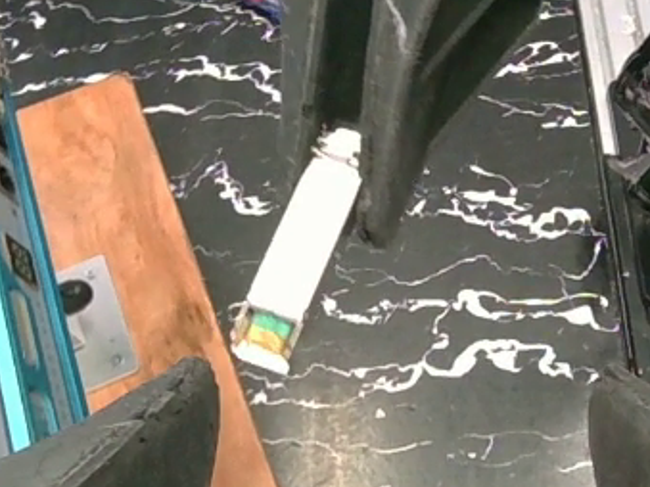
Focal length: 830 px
### From where this photo was taken, how far away is the point at (384, 349)? Give it in mm. No need to be exact.
approximately 564 mm

### Identify the one closer to the camera: the point at (158, 453) or the point at (509, 482).
the point at (158, 453)

### Find the distance between the point at (451, 457) and the point at (384, 349). Give it in mm. No need to be exact.
approximately 87 mm

